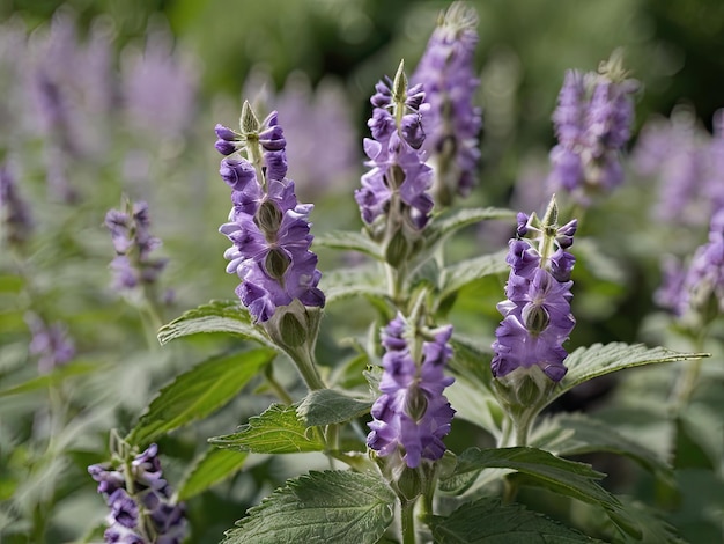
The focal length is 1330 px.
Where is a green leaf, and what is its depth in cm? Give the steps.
Position in the image: (551, 477)
Edge pixels: (467, 449), (638, 530)
Apparent size = sqrt((638 - 467)^2 + (530 - 449)^2) = 189 px
Actual size ≈ 6.0 cm
Depth = focal length * actual size / apparent size = 1330 * 6.0 / 189 = 42.2 cm
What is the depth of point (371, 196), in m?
0.478
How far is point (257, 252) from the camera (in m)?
0.423
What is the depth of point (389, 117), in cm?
44.1
